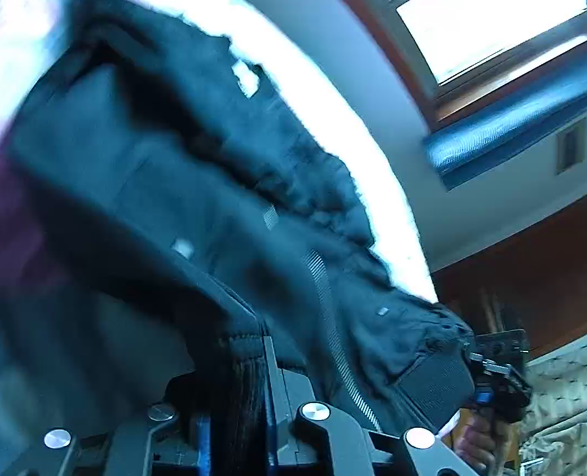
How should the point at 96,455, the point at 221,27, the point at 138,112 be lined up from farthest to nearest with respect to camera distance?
the point at 221,27 → the point at 138,112 → the point at 96,455

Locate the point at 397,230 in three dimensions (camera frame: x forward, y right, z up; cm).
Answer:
(85.1, 27.0, 2.2)

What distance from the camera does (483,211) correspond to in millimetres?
1941

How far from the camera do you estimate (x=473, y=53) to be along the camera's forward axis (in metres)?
1.228

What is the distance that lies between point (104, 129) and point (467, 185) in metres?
1.877

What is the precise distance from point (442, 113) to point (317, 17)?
2.366 ft

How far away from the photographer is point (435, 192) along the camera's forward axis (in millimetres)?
1708

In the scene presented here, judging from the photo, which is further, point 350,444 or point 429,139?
point 429,139

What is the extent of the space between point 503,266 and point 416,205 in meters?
0.996

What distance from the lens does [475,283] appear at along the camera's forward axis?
2.228 metres

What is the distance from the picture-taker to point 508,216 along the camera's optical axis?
2054 millimetres

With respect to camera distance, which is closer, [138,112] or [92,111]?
[92,111]

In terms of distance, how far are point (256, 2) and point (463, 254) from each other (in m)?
2.250

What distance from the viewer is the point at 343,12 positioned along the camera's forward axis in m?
0.864

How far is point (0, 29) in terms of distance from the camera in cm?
14.4

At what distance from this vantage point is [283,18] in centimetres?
85.2

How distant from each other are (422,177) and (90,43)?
162.4 cm

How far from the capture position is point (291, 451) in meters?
0.066

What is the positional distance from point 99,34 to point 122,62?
32 millimetres

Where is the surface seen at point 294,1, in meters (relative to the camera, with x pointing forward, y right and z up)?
(0.809, 0.032, 0.688)

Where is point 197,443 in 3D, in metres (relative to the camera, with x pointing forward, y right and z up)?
(0.069, -0.022, -0.050)

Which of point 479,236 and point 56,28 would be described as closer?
point 56,28

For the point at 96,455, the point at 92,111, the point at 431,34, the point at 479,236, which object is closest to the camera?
the point at 96,455
